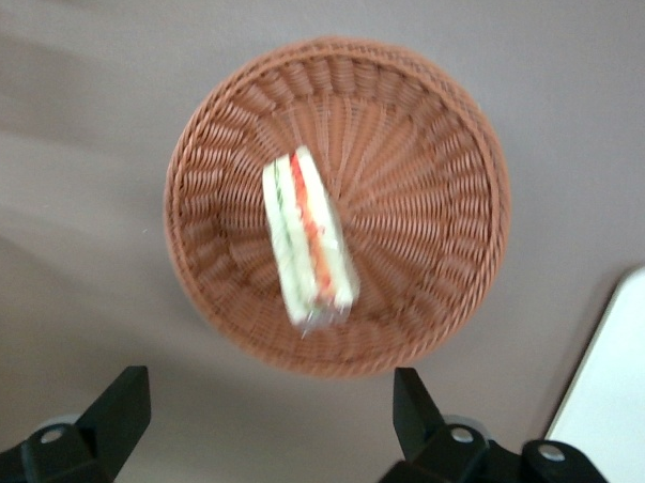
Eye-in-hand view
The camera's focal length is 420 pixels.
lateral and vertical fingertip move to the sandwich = Right 15 mm, then up 27 mm.
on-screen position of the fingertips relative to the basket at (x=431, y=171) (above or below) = Below.
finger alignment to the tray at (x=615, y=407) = Right 338 mm, then down 166 mm.
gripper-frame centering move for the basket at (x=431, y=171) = Right 128 mm, then up 78 mm.
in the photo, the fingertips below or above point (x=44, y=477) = Above.
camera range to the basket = 376 mm.
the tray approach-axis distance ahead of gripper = 243 mm.
